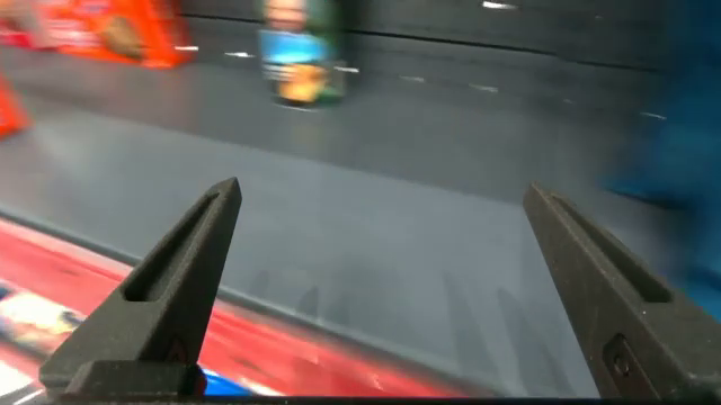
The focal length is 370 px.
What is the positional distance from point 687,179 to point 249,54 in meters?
0.403

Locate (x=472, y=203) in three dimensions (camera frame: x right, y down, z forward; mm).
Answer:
(74, 0, 247)

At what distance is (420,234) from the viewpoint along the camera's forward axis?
22.6 cm

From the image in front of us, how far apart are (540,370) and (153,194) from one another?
0.828 ft

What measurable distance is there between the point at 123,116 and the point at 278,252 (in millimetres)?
233

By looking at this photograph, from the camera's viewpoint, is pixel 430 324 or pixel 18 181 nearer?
pixel 430 324

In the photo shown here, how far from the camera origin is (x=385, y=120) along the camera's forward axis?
0.328 meters

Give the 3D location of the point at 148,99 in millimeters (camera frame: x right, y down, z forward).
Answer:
(-207, -101, 361)

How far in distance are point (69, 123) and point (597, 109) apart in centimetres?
46.8

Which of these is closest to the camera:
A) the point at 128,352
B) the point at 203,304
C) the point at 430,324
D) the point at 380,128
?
the point at 128,352

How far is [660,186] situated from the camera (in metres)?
0.230

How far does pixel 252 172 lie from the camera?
0.891 feet

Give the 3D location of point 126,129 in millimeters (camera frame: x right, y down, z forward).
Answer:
(-202, -63, 319)

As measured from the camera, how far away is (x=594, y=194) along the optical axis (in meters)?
0.254

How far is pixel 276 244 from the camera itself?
0.221 metres

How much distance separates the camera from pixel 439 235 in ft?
0.739

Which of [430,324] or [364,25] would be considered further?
[364,25]

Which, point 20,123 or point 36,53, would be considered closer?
point 20,123

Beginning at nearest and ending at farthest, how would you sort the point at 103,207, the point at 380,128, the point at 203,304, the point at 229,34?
the point at 203,304 → the point at 103,207 → the point at 380,128 → the point at 229,34

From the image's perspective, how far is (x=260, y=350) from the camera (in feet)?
0.605

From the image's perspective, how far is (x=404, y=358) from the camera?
17.1 cm

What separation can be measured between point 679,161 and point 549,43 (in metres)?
0.155

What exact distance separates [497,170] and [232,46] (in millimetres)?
320
